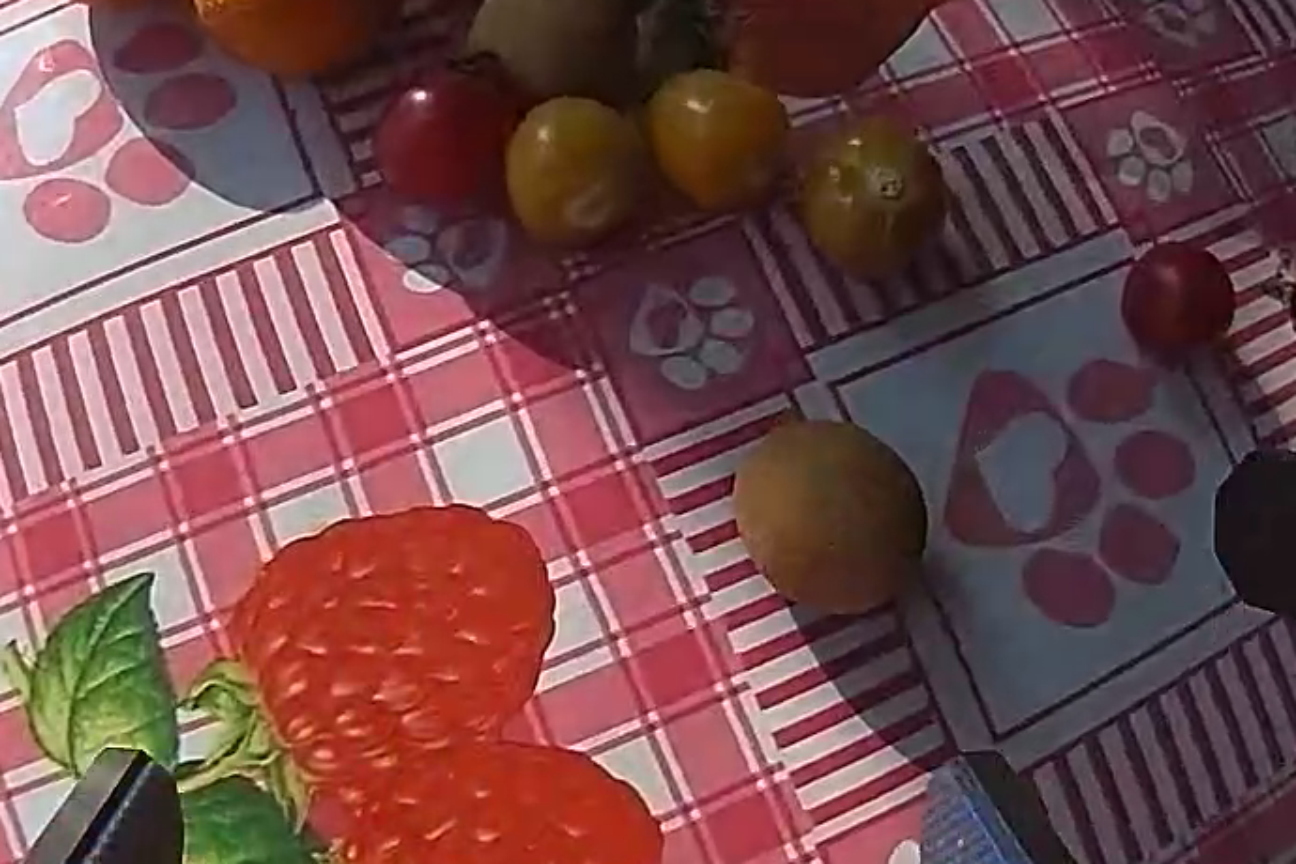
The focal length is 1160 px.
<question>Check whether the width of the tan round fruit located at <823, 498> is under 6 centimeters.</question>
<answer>yes</answer>
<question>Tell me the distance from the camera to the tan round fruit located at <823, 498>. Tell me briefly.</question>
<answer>Close to 14.9 centimeters.</answer>
